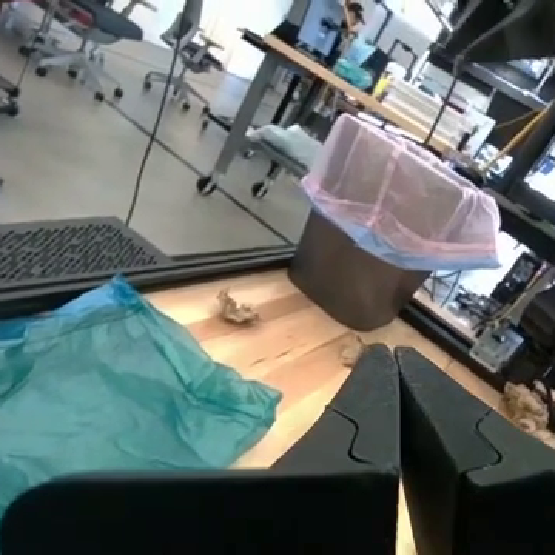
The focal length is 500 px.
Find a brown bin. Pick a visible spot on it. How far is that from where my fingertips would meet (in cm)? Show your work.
Where the fingertips would meet: at (397, 370), depth ≈ 11.0 cm
Brown bin: at (363, 290), depth ≈ 67.8 cm
Forward = object depth − fingertip depth = 67.8 − 11.0 = 56.8 cm
Right of the fingertips ≈ 0.6 cm
Down from the fingertips ≈ -0.8 cm
Total distance = √(forward² + right² + down²) = √(56.8² + 0.6² + (-0.8)²) = 56.8 cm
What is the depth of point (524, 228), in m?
1.23
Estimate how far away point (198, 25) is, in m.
4.91
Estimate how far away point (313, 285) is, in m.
0.70
